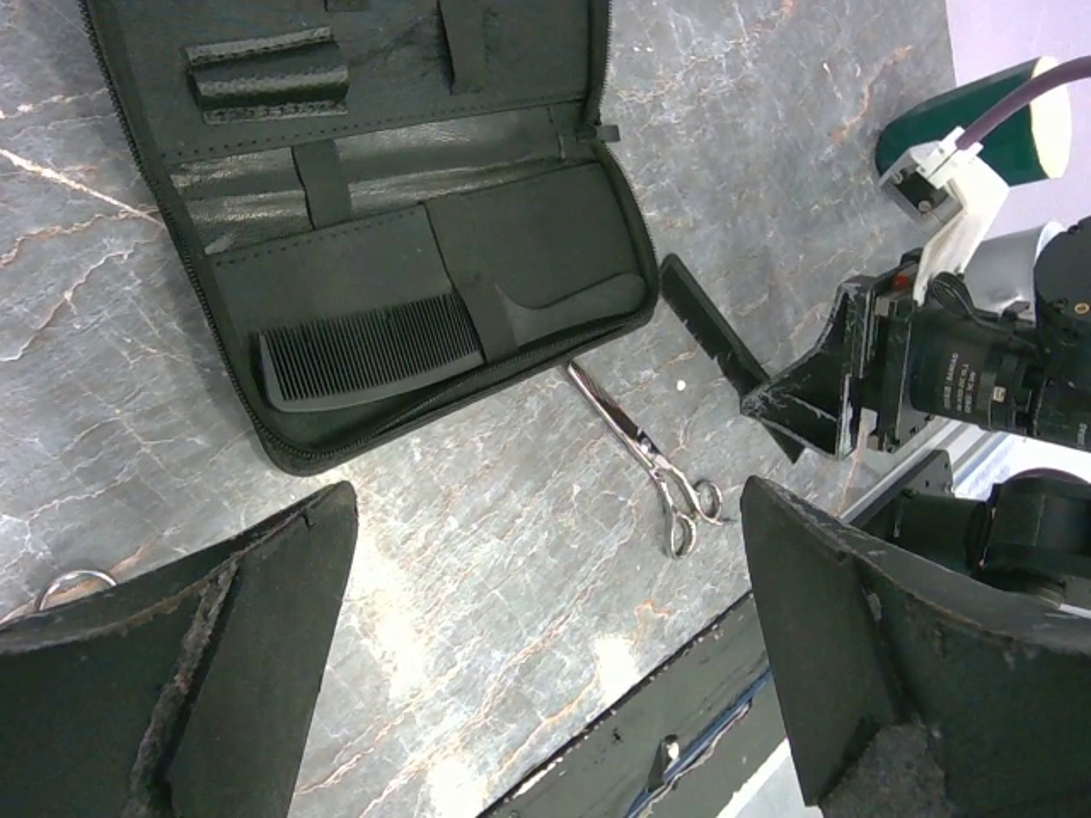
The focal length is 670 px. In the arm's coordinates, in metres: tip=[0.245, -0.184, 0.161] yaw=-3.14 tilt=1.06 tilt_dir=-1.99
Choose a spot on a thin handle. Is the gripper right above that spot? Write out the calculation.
Thin handle: pixel (713, 324)
Where the gripper would land: (337, 470)
Error right in the image ≈ 0.237 m
Error up in the image ≈ 0.083 m
Image right, in the arm's axes = (cos(yaw), sin(yaw)) = (cos(-3.14), sin(-3.14)) = (-1.000, -0.002)
Image up, in the arm's axes = (-sin(yaw), cos(yaw)) = (0.002, -1.000)
Move = error right · image right + error up · image up = 0.237 · (-1.000, -0.002) + 0.083 · (0.002, -1.000) = (-0.237, -0.083) m
Goal = tip + move = (0.245, -0.184) + (-0.237, -0.083) = (0.008, -0.267) m
Length of the move = √((-0.237)² + (-0.083)²) = 0.251 m
Lined up (within 0.02 m)? 0.251 ≥ 0.02, so no
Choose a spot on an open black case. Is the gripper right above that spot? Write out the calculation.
Open black case: pixel (392, 154)
Where the gripper would land: (337, 470)
Error right in the image ≈ 0.020 m
Error up in the image ≈ 0.132 m
Image right, in the arm's axes = (cos(yaw), sin(yaw)) = (cos(-3.14), sin(-3.14)) = (-1.000, -0.002)
Image up, in the arm's axes = (-sin(yaw), cos(yaw)) = (0.002, -1.000)
Move = error right · image right + error up · image up = 0.020 · (-1.000, -0.002) + 0.132 · (0.002, -1.000) = (-0.020, -0.132) m
Goal = tip + move = (0.245, -0.184) + (-0.020, -0.132) = (0.225, -0.316) m
Length of the move = √((-0.020)² + (-0.132)²) = 0.134 m
Lined up (within 0.02 m)? 0.134 ≥ 0.02, so no
